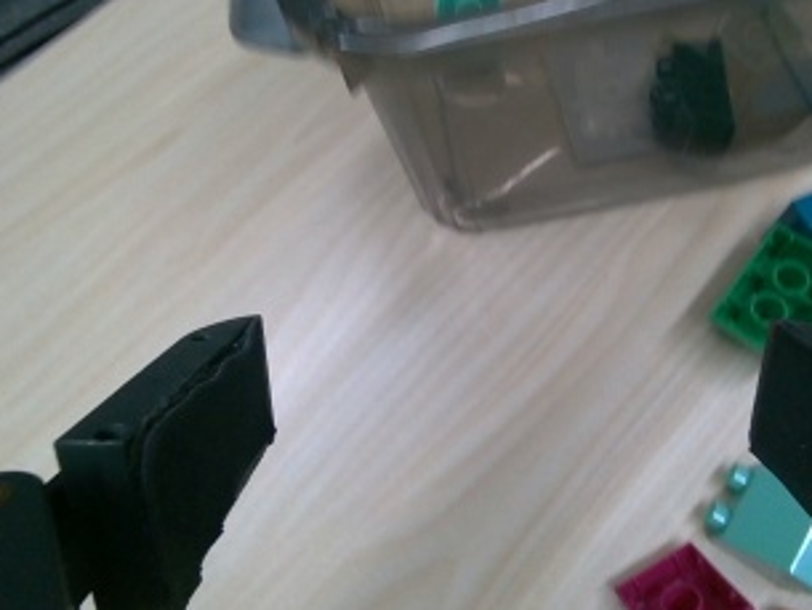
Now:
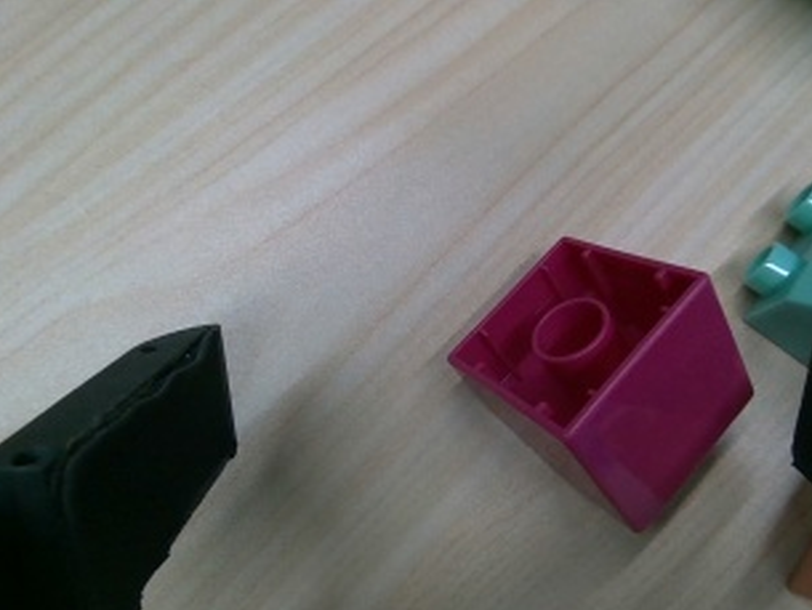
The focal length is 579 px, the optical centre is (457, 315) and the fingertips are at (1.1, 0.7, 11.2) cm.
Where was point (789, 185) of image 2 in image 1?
[728, 456]
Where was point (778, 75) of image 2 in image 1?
[718, 388]
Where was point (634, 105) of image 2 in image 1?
[637, 414]
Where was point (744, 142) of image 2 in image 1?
[701, 431]
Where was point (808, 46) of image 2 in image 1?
[734, 367]
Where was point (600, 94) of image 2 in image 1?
[618, 409]
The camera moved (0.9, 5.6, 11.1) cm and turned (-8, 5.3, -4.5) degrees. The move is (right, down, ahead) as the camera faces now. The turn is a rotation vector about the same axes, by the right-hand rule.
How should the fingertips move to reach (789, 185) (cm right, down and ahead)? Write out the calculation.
In image 1: (728, 456)
Lens distortion: small
With the camera's turn undone = (728, 456) rotated by (8, -5.3, 4.5) degrees = (651, 387)
Disparity in y = 387 − 185 = 202 px
Pixels from centre = 387 − 315 = 72 px
Depth = (focal length × move down − pixels from centre × move ahead) ÷ disparity = (579 × 5.6 − 72 × 11.1) ÷ 202 = (3242.4 − 799.2) ÷ 202 = 2443.2 ÷ 202 = 12.1 cm
Right of the camera = (x − centre x) × depth ÷ focal length = (789 − 457) × 12.1 ÷ 579 = 6.9 cm
Down from the camera = (y − centre y) × depth ÷ focal length = (185 − 315) × 12.1 ÷ 579 = -2.7 cm
Offset = (right, down, depth) − fingertips = (6.9, -2.7, 12.1) − (1.1, 0.7, 11.2) = (5.8, -3.4, 0.9) cm
Between the fingers? no
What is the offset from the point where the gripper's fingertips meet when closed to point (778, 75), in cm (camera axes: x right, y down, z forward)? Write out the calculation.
In image 1: (718, 388)
Lens distortion: small
With the camera's turn undone = (718, 388) rotated by (8, -5.3, 4.5) degrees = (651, 323)
Disparity in y = 323 − 75 = 248 px
Pixels from centre = 323 − 315 = 8 px
Depth = (focal length × move down − pixels from centre × move ahead) ÷ disparity = (579 × 5.6 − 8 × 11.1) ÷ 248 = (3242.4 − 88.8) ÷ 248 = 3153.6 ÷ 248 = 12.7 cm
Right of the camera = (x − centre x) × depth ÷ focal length = (778 − 457) × 12.7 ÷ 579 = 7.0 cm
Down from the camera = (y − centre y) × depth ÷ focal length = (75 − 315) × 12.7 ÷ 579 = -5.3 cm
Offset = (right, down, depth) − fingertips = (7.0, -5.3, 12.7) − (1.1, 0.7, 11.2) = (5.9, -6.0, 1.5) cm
Between the fingers? no
